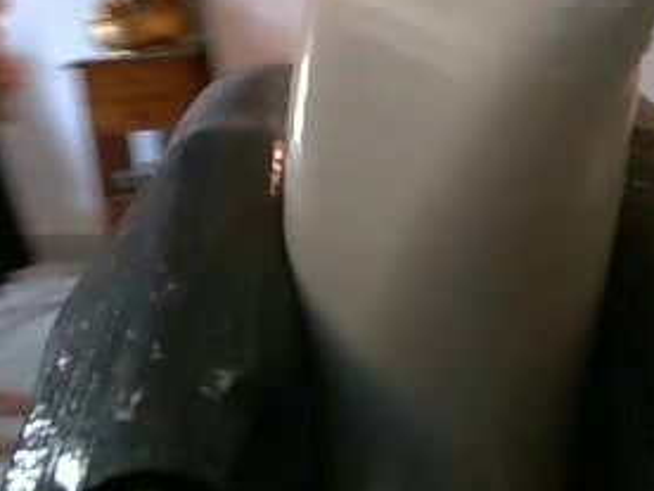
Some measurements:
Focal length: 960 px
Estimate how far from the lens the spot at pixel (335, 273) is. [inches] 2.4 inches
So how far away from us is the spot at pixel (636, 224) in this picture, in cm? 6.1 centimeters
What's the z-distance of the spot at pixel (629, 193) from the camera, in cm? 6.2 centimeters
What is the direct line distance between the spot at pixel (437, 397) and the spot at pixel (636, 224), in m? 0.017 meters
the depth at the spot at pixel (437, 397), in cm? 6.3 centimeters
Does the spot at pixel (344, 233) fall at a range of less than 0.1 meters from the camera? yes
